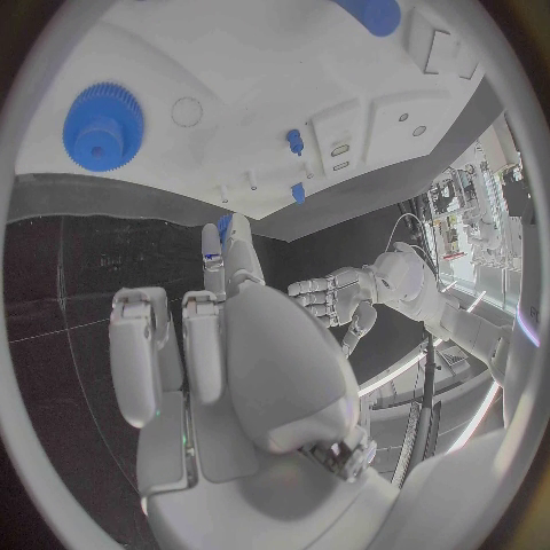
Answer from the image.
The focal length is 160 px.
range to the spot at pixel (x=366, y=127) (inches) ... 5
less depth (the spot at pixel (x=292, y=157) vs the spot at pixel (x=164, y=152)) ... spot at pixel (x=164, y=152)
the spot at pixel (x=377, y=232) vs the spot at pixel (x=372, y=159) farther ... spot at pixel (x=377, y=232)
